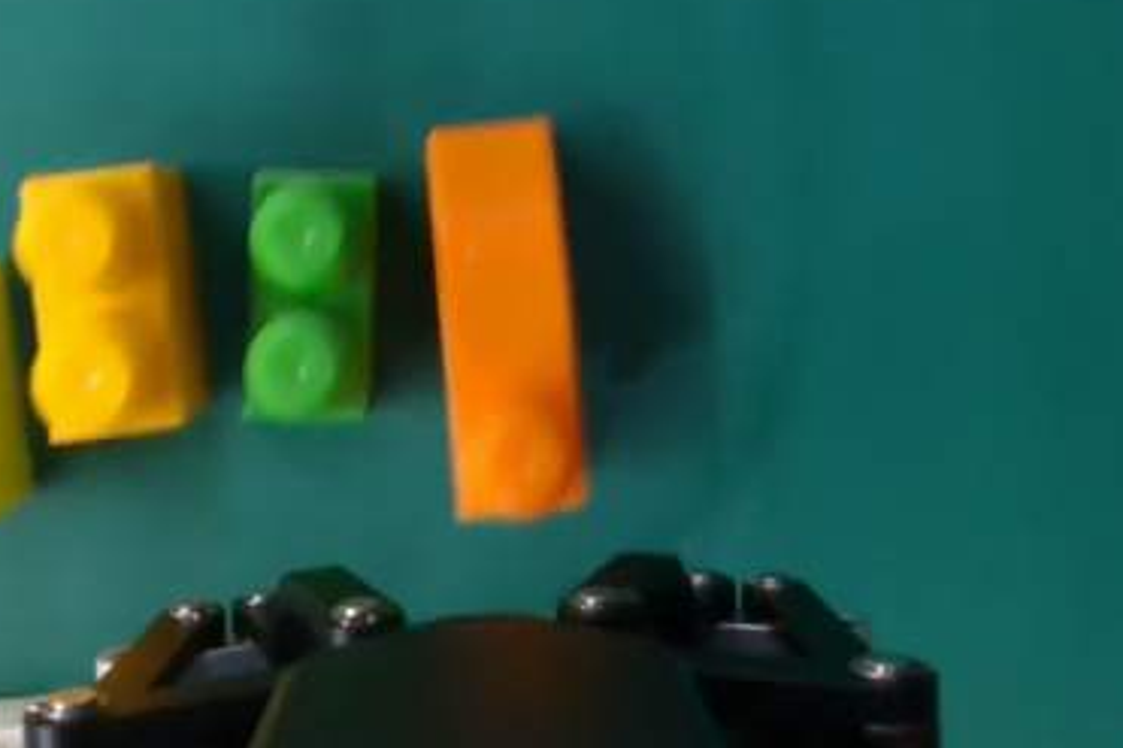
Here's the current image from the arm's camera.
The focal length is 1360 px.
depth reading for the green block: 0.331 m
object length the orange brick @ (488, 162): 0.098 m
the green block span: 0.061 m
